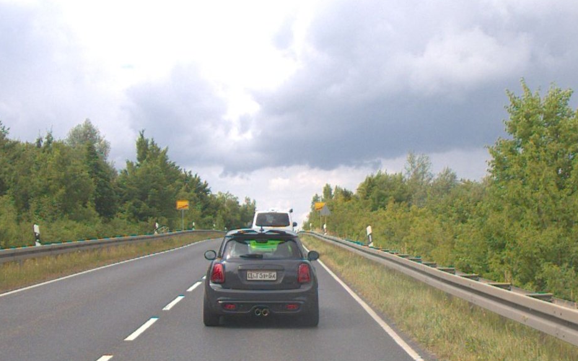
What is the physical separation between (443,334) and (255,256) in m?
2.99

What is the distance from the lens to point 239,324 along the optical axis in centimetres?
1524

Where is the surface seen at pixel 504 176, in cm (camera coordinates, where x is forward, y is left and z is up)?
(2186, -469, 9)

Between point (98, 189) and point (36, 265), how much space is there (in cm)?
3128

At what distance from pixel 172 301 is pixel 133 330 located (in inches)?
202

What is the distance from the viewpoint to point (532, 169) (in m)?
18.5

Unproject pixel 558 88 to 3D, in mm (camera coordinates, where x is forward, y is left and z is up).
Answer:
(22049, -5899, 1909)

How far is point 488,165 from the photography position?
72.7ft

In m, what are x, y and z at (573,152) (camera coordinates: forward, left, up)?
(18.80, -5.32, 0.50)

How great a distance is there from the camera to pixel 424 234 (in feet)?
114

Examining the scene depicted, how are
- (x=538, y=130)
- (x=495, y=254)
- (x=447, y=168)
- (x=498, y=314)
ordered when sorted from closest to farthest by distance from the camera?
(x=498, y=314) < (x=495, y=254) < (x=538, y=130) < (x=447, y=168)

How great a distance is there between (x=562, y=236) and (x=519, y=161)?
149 inches

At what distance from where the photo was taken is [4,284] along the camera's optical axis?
71.4 ft

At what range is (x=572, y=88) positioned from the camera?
21.9m

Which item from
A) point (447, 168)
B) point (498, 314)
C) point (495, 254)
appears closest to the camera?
point (498, 314)

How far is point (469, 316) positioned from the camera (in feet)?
42.9

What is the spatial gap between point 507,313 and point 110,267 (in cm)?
2261

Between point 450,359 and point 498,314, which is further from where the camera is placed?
point 498,314

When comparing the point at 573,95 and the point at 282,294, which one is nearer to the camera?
the point at 282,294

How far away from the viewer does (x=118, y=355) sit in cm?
1158

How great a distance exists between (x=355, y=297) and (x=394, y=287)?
817 millimetres

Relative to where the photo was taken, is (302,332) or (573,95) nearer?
(302,332)

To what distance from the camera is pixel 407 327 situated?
569 inches
